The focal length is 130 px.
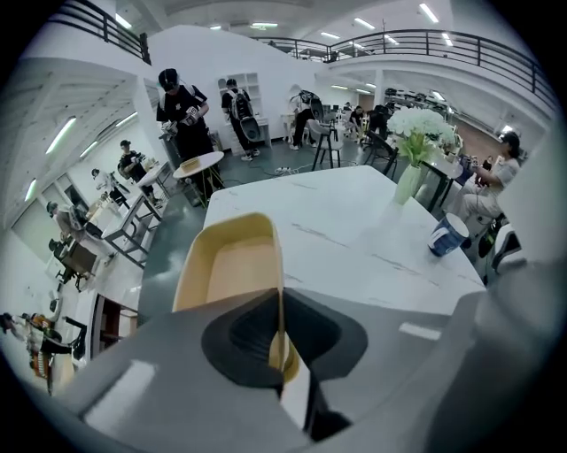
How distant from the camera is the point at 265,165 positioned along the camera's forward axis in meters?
2.46

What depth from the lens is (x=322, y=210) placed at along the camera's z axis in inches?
14.05

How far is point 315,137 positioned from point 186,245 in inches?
86.66

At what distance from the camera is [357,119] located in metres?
2.89

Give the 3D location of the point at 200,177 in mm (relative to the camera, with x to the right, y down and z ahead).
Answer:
(-928, -548, 1383)

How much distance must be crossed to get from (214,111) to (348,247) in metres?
3.93

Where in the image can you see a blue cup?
(446, 234)

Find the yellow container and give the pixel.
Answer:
(229,264)

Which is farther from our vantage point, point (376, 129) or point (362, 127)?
point (362, 127)

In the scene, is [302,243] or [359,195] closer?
[302,243]

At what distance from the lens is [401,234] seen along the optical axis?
0.27 m

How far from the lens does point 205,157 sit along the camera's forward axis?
1104 mm

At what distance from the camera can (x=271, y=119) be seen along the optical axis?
3071 mm

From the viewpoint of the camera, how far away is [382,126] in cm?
224.9

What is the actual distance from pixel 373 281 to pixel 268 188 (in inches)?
15.75

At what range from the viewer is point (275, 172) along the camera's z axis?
223.9 cm

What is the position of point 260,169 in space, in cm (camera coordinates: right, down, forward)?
(-36.0, -102.0, 236.7)

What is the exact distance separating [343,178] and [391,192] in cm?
18.4

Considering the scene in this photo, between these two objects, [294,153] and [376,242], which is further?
[294,153]
